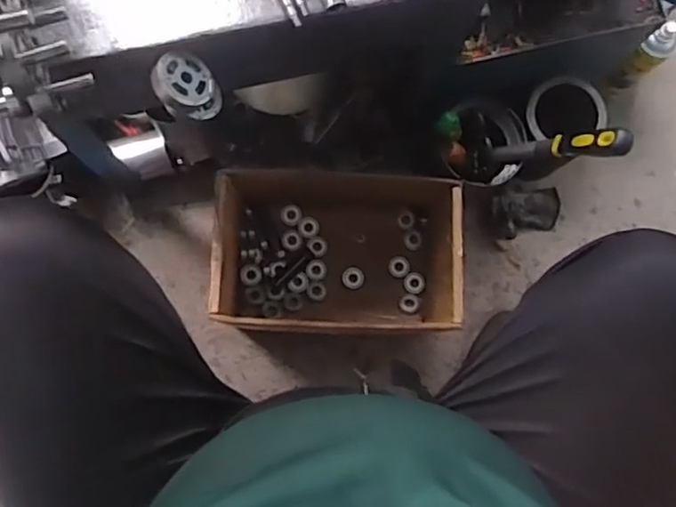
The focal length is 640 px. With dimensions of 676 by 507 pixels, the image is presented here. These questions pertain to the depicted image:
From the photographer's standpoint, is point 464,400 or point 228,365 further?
point 228,365

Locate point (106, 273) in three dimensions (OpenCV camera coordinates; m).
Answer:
(-0.192, 0.017, 0.528)

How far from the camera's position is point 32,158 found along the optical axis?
30.71 inches

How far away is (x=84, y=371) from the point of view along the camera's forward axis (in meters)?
0.52

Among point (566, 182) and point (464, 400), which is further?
point (566, 182)

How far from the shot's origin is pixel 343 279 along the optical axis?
0.96 metres

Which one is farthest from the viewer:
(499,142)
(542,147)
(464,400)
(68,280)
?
(499,142)

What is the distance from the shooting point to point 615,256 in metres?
0.55

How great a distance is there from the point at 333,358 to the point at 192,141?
0.39 m

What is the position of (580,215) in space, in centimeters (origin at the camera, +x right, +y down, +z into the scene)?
(38.7, -6.0, 101.8)

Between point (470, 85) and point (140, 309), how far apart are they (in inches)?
23.03

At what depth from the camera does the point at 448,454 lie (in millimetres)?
443

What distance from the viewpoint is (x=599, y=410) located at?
0.54 metres

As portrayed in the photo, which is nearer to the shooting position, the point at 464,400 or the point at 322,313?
the point at 464,400

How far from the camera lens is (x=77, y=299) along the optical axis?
51.8cm

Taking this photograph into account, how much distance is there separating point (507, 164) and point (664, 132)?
0.41 m

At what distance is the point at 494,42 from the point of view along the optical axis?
77.2cm

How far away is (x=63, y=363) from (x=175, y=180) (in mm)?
491

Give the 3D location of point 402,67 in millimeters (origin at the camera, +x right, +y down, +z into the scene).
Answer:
(88, -254, 869)

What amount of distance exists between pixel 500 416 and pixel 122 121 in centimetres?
69.6

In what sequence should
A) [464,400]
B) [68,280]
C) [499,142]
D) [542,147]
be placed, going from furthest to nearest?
[499,142]
[542,147]
[464,400]
[68,280]

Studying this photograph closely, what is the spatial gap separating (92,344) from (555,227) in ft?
2.43

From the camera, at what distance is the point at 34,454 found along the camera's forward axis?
523mm
